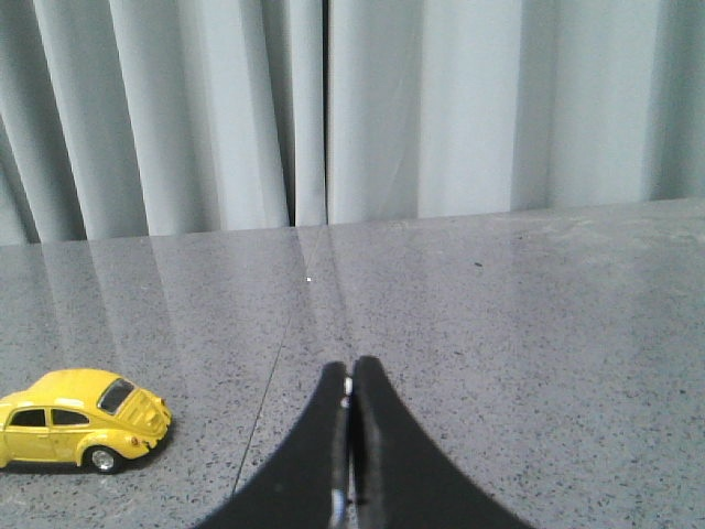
- Check whether the distance from the camera to pixel column 421, row 21 exceeds 20 inches. (yes/no)
- yes
- Say the depth of pixel column 260, row 204.
- approx. 28 inches
- Please report the distance between the lens and pixel column 163, row 243.
- approx. 27 inches
- For this image, is the camera closer to pixel column 169, row 476 or not, when compared with pixel column 474, row 106? (yes/no)
- yes
